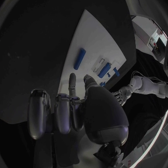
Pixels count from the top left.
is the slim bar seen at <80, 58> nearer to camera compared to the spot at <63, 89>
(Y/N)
Y
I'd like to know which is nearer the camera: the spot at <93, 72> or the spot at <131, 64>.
The spot at <93, 72> is the nearer one.
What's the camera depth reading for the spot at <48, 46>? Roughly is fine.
About 10 centimetres.
